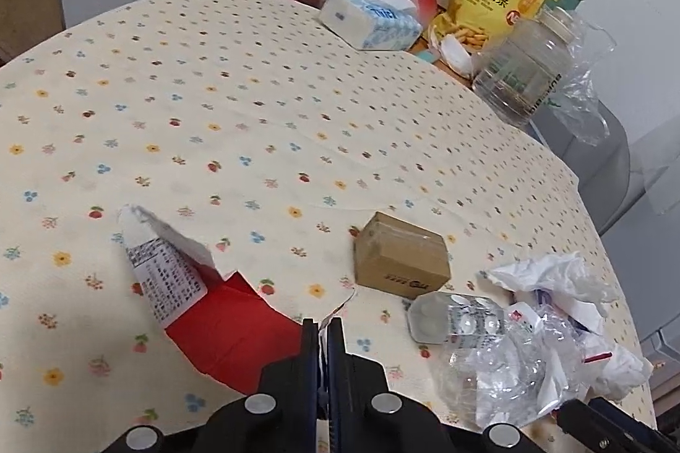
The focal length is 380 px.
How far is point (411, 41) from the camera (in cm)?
52.4
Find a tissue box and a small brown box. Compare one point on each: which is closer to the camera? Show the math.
Tissue box: at (367, 23), depth ~ 43.3 cm
Small brown box: at (402, 260), depth ~ 18.8 cm
Comparison: 18.8 < 43.3
Answer: small brown box
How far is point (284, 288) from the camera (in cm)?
17.9
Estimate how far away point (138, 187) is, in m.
0.18
